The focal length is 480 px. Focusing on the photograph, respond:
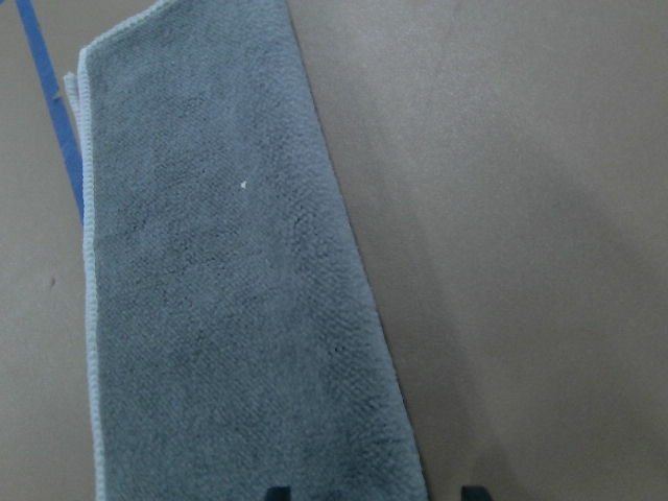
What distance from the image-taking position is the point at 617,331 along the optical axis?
5.85 inches

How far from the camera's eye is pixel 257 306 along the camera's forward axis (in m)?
0.18

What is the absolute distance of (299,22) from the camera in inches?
8.69

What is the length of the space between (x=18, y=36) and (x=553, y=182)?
12.10 inches

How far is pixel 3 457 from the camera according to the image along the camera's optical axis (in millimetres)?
209

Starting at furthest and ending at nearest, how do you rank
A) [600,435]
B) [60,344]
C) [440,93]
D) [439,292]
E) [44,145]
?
[44,145] > [60,344] > [440,93] > [439,292] > [600,435]

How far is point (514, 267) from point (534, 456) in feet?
0.20

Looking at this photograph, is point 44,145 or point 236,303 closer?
point 236,303

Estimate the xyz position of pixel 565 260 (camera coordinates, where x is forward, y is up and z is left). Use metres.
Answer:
(0.159, -0.004, -0.076)

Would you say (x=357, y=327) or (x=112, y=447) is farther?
(x=112, y=447)

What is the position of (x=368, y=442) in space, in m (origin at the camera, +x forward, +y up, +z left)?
(0.150, -0.060, -0.011)

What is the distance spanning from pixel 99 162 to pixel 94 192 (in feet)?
0.05

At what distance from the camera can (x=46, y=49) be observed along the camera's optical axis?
0.27 metres

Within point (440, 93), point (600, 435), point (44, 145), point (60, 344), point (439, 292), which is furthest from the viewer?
point (44, 145)

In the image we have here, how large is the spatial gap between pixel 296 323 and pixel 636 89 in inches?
5.63

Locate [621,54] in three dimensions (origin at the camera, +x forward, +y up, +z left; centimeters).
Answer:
(17.1, 6.9, -10.2)

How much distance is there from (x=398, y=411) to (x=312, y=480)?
1.40 inches

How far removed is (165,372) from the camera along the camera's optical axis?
0.608ft

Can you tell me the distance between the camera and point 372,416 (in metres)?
0.15

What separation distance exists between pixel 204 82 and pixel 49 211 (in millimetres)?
100

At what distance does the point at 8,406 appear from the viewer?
0.21 meters

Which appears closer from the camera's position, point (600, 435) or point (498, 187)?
point (600, 435)

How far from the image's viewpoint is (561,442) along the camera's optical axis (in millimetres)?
146
